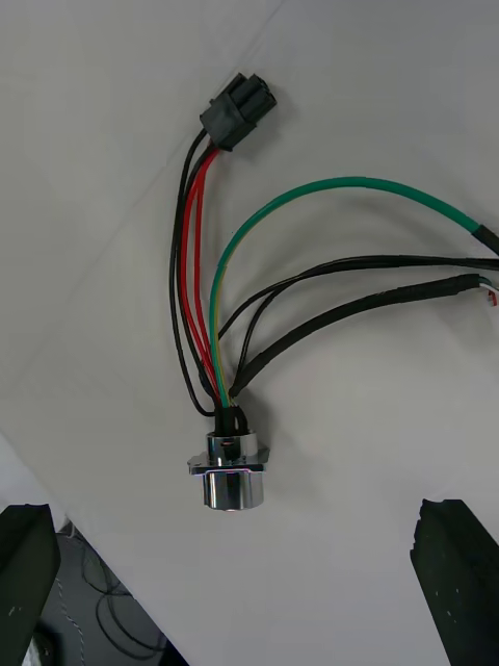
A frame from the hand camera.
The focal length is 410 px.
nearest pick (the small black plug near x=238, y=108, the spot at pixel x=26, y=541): The spot at pixel x=26, y=541
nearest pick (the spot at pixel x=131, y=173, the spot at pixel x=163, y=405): The spot at pixel x=131, y=173
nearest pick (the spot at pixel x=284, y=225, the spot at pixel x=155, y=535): The spot at pixel x=284, y=225
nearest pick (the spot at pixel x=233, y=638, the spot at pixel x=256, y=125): The spot at pixel x=256, y=125
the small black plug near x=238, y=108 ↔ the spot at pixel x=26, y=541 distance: 0.14 metres
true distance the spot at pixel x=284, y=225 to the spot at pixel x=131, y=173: 0.07 metres
